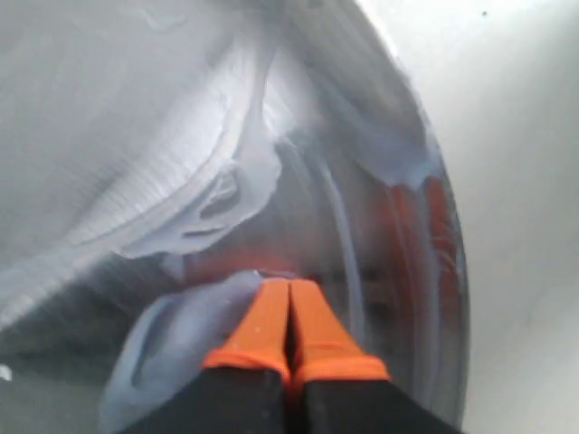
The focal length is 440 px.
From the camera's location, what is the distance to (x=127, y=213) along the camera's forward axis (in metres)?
0.113

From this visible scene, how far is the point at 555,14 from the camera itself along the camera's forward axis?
14.8 centimetres

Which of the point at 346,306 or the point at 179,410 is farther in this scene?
the point at 346,306

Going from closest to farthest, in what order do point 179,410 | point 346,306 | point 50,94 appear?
1. point 179,410
2. point 50,94
3. point 346,306

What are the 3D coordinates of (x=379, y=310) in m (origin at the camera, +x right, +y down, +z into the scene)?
(0.028, 0.034, 0.135)

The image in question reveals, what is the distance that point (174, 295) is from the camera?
118 millimetres

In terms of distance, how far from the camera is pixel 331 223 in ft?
0.425

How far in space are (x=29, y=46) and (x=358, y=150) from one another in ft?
0.283

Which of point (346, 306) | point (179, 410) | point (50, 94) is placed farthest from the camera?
point (346, 306)

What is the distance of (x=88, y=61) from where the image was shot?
0.108m

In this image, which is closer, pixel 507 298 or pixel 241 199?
pixel 241 199

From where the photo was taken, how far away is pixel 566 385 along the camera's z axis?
0.159 meters

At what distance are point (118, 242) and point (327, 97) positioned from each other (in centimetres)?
6.8

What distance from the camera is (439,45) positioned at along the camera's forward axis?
13.7 cm

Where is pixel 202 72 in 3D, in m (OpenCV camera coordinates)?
(-0.022, -0.032, 0.116)

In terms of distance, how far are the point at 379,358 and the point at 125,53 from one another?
0.365 ft

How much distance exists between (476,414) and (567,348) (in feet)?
0.137

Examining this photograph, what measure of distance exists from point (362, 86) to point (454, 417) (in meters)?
0.105

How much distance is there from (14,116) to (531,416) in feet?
0.599

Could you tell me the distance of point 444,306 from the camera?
13.6 cm

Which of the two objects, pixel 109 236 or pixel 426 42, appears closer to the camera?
pixel 109 236

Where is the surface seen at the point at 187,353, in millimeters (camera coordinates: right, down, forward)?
(-26, 40, 114)

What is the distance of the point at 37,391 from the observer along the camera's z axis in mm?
111
